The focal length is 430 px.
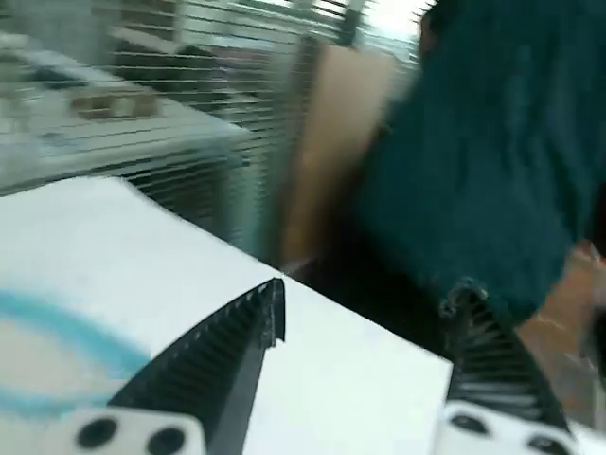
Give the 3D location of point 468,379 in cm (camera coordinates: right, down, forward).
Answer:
(3.2, 3.1, 8.7)

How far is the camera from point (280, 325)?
0.13 m

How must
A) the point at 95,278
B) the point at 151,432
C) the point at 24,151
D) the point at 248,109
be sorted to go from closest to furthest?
1. the point at 151,432
2. the point at 95,278
3. the point at 24,151
4. the point at 248,109

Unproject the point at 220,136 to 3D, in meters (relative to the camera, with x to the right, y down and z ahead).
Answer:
(-0.223, -0.219, 1.021)

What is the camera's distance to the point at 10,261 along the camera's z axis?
1.529ft

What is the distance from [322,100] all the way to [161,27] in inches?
20.24

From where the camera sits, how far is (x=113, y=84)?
31.18 inches

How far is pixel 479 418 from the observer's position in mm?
77

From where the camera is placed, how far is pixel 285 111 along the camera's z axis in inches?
45.84

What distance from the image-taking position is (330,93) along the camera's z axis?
1.23m

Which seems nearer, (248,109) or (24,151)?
(24,151)

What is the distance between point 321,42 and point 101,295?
916mm

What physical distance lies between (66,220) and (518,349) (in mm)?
583

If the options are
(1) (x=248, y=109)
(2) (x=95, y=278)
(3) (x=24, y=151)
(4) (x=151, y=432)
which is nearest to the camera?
(4) (x=151, y=432)

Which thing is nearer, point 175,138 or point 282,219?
point 175,138

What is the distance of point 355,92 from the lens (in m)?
1.33

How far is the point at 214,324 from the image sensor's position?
4.24 inches

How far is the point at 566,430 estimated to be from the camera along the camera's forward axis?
75 millimetres

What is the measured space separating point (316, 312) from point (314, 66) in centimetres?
85.0

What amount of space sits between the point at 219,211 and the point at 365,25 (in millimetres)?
701

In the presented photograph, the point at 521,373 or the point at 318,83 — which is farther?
the point at 318,83

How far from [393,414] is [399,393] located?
2.5 centimetres

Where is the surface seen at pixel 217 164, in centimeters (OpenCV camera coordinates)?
(-23.7, -15.7, 105.6)
